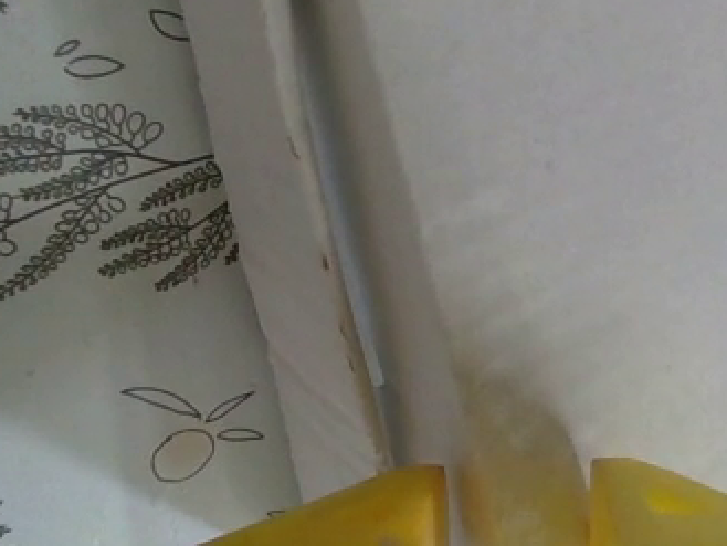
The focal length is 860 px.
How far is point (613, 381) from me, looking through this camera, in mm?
approx. 97 mm

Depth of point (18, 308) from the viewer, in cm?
approx. 10.9 cm

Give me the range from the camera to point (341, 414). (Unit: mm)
approx. 101 mm

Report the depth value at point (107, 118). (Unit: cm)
approx. 10.6 cm

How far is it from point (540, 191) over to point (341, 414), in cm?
approx. 3.4 cm

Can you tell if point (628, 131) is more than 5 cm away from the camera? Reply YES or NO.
YES

